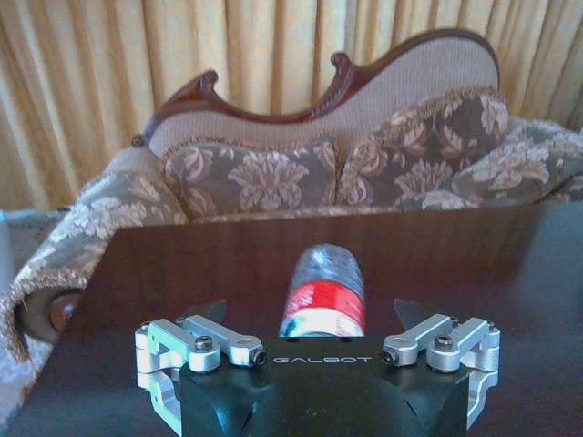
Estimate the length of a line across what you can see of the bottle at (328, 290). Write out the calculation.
Actual size ≈ 6.1 cm
Edges: (289, 290), (363, 290)
Size in the image = 363 − 289 = 74 px
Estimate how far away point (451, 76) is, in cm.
158.5
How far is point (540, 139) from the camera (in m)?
1.407
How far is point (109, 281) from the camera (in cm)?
37.5
